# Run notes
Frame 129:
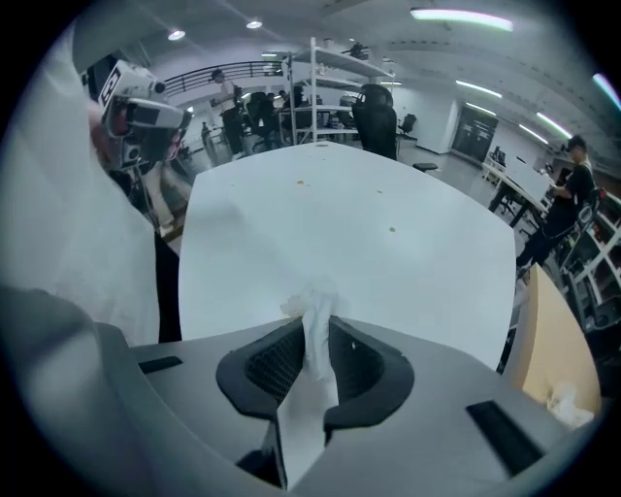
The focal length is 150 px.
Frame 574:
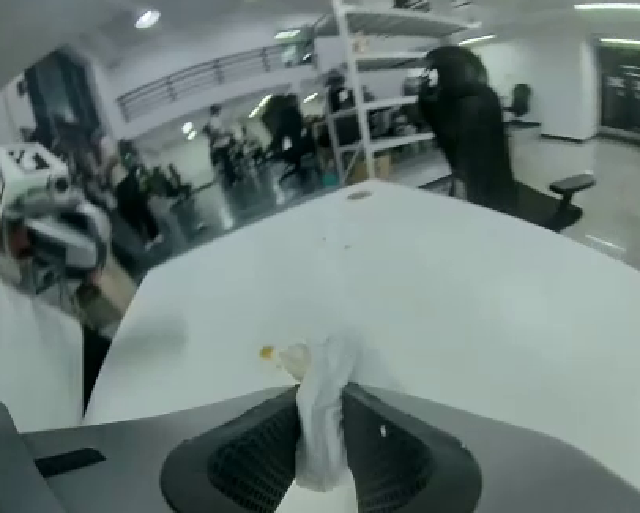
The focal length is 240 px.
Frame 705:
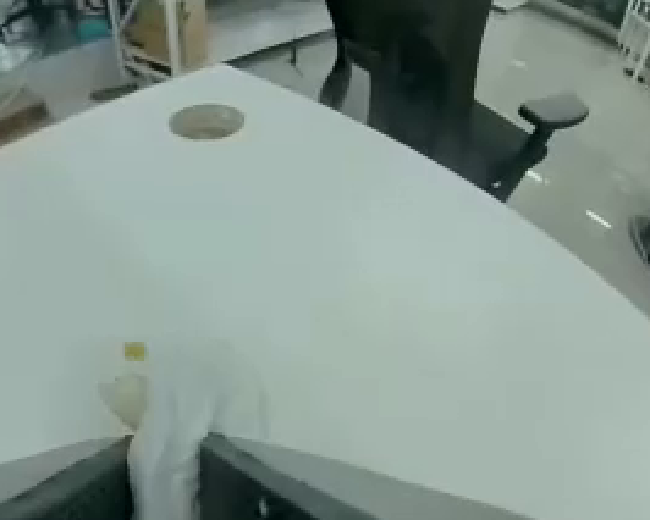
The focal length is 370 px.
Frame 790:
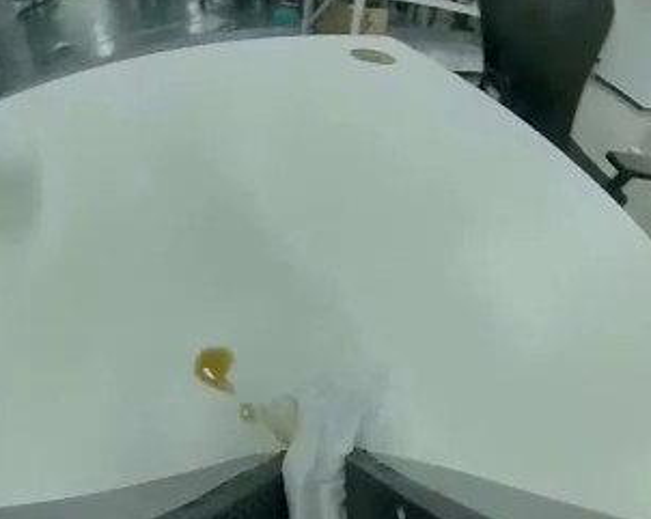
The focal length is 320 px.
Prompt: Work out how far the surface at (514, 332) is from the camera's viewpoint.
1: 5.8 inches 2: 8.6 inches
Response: 1

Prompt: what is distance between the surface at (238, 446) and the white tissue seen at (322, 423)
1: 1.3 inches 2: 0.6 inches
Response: 1

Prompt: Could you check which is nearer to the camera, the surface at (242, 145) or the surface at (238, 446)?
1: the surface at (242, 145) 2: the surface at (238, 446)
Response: 2

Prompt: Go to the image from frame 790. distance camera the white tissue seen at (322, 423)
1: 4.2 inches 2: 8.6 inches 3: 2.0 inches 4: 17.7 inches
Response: 1

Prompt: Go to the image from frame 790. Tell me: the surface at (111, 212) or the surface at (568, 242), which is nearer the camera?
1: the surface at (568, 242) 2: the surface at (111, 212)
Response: 2

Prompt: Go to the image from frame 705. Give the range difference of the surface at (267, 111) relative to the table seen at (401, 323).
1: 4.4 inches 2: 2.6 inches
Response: 1

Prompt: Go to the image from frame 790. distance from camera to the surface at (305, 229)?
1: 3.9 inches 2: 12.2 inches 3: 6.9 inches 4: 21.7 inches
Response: 3

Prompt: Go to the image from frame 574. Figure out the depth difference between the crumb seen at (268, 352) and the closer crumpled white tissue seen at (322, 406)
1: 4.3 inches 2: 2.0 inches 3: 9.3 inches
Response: 1

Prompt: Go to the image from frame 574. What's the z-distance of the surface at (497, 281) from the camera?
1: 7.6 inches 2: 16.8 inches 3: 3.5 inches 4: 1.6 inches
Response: 1

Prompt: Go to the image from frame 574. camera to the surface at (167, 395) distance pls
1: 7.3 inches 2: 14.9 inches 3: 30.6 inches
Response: 1

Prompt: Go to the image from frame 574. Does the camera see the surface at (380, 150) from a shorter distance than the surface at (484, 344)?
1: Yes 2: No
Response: 2

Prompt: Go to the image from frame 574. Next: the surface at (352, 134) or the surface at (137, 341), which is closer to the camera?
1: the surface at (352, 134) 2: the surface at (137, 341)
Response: 2

